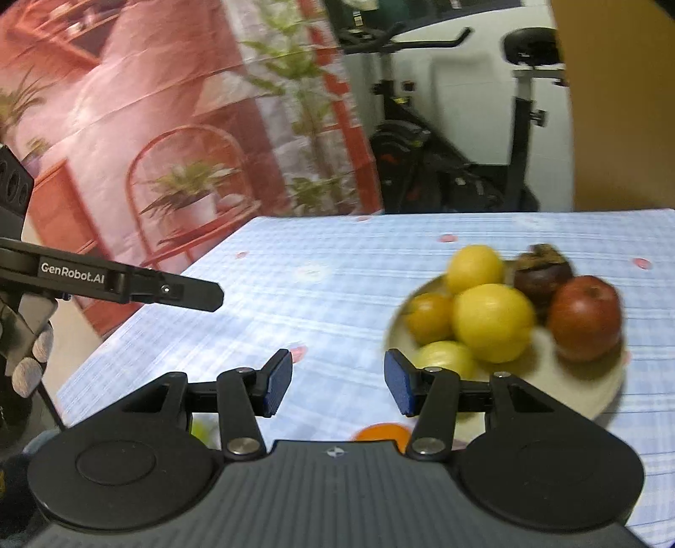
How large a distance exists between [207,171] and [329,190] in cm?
46.6

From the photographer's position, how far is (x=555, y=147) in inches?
34.70

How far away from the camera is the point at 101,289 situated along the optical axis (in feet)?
0.394

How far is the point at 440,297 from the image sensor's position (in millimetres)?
244

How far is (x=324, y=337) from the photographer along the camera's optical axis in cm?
31.0

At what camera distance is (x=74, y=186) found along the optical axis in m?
0.670

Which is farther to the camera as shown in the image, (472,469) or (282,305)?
(282,305)

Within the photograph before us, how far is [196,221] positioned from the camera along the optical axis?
939 mm

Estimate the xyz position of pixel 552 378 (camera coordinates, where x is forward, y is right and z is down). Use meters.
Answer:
(0.182, 0.158, 0.072)

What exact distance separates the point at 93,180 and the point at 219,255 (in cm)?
56.9

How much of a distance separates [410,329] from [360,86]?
1492 mm

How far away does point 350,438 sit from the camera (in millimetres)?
206

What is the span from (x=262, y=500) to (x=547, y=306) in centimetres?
23.9

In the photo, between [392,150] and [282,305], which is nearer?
[282,305]

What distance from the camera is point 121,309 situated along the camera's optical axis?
85.5 centimetres

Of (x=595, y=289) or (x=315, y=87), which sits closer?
(x=595, y=289)

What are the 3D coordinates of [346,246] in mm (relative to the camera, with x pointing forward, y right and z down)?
(463, 17, -48)

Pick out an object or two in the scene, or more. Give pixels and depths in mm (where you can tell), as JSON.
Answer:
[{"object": "green apple", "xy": [447, 358], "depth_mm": 186}, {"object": "plate", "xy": [561, 388], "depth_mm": 171}, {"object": "loose orange", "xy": [382, 434]}]
